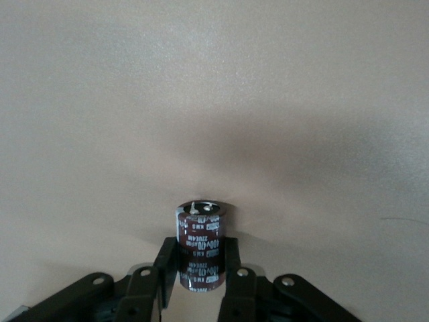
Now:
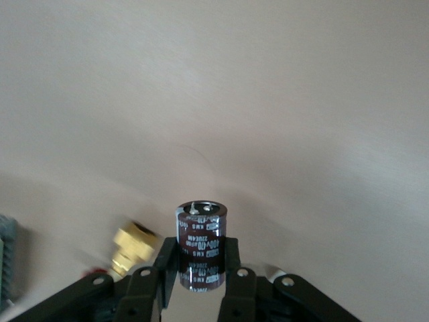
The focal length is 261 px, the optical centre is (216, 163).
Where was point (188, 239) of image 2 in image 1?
moved
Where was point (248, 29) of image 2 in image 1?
out of view
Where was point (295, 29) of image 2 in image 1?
out of view
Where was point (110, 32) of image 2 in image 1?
[277, 57]
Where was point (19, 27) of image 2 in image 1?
[136, 73]
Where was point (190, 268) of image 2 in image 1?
moved
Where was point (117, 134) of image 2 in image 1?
[294, 212]
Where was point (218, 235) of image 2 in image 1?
moved
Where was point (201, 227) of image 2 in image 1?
moved
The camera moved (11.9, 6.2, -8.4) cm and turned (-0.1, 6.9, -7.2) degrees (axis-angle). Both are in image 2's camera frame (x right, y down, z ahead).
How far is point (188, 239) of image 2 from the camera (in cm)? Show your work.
Match in image 1: it moved, so can't triangulate
Estimated depth ≈ 14.4 cm
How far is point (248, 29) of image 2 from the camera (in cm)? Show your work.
Match in image 1: out of view, so can't triangulate
Estimated depth ≈ 22.2 cm
